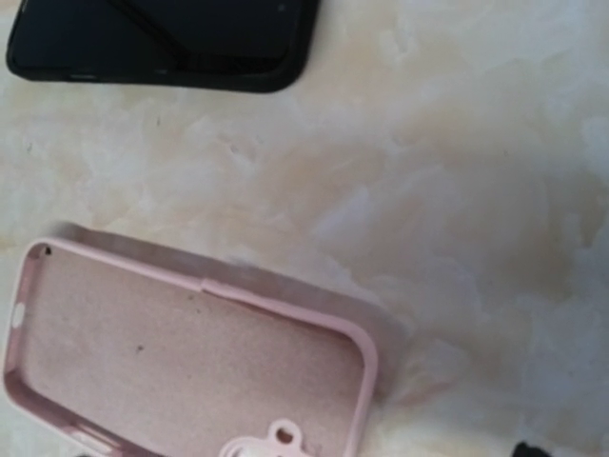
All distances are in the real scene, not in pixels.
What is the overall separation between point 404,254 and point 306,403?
0.06 m

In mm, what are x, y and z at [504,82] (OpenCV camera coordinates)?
(67, -48, 149)

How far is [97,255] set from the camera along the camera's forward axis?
0.18 meters

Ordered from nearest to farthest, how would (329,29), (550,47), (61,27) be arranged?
1. (550,47)
2. (329,29)
3. (61,27)

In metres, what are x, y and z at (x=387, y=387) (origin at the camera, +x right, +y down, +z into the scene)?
(0.028, 0.051, 0.151)

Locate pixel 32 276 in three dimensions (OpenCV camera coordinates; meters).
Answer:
(-0.116, 0.021, 0.194)

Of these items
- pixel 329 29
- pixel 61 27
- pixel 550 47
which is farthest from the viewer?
pixel 61 27

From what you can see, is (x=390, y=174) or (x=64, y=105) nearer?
(x=390, y=174)

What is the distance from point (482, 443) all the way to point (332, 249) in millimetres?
79

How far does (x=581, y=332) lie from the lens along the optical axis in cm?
13.5

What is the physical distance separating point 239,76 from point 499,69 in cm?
8.9

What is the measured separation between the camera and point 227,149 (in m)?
0.18

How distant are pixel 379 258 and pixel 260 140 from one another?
0.06m

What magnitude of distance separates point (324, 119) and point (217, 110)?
0.139ft

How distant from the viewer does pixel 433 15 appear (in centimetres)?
15.8

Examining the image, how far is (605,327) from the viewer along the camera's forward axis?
133 mm

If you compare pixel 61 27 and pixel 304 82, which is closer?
pixel 304 82

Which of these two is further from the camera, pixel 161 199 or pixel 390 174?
pixel 161 199

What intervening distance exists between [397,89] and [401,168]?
28 mm

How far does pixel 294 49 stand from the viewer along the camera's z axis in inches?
6.34

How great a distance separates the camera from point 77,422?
7.07 inches

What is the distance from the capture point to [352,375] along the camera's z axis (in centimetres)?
15.3

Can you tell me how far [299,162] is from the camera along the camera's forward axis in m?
0.17
